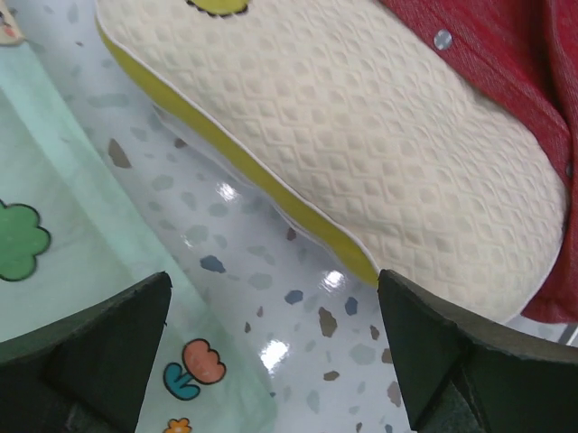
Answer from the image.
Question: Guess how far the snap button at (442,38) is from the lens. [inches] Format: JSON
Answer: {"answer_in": 9.5}

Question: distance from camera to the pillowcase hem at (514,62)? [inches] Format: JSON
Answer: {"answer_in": 9.7}

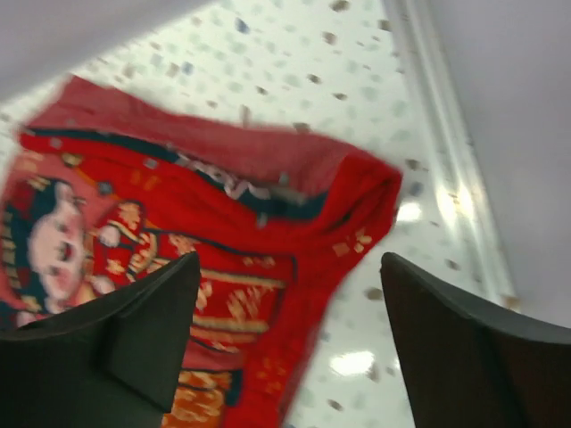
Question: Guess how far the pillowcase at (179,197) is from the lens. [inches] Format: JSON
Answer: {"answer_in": 14.2}

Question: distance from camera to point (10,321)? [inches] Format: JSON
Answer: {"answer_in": 16.4}

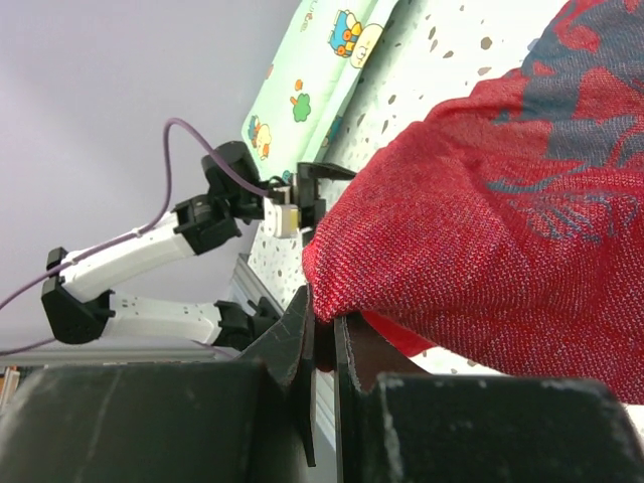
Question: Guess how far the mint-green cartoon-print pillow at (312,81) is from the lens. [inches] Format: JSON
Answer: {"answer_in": 28.0}

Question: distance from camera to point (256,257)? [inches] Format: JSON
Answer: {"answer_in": 39.2}

